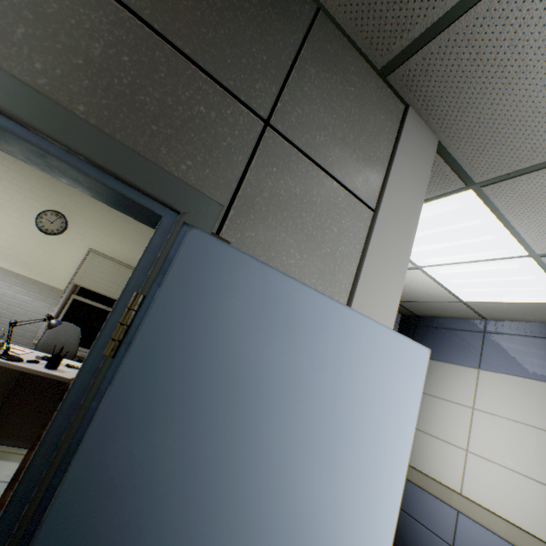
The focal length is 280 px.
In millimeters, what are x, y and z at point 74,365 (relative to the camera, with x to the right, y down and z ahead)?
(-2371, 1101, 3300)

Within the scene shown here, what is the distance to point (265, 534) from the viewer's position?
0.79m

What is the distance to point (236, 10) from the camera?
1.06 metres

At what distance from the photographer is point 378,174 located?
4.58 ft

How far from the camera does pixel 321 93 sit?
1.25 m

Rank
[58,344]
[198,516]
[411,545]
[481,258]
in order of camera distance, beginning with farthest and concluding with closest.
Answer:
[58,344] > [411,545] > [481,258] > [198,516]

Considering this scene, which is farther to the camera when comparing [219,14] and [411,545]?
[411,545]

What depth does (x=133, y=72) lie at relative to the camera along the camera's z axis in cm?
86

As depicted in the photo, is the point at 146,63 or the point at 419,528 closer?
the point at 146,63

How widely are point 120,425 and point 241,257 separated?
21.1 inches

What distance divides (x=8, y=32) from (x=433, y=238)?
9.34 feet

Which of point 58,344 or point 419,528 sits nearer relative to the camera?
point 419,528

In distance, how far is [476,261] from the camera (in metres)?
2.66

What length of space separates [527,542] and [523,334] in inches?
81.4

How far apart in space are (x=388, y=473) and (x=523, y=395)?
332 centimetres

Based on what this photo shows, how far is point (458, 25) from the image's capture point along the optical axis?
3.79 ft

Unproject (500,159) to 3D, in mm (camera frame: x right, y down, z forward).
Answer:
(1328, -660, 1623)

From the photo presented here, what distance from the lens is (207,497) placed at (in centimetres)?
74

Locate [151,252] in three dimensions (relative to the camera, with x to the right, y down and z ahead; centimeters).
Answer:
(-37, -6, 84)

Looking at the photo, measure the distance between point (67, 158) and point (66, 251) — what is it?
5.07 metres

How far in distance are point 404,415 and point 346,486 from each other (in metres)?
0.34

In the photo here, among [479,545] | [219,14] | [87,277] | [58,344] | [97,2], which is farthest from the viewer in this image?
[87,277]

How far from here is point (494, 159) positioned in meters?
1.63
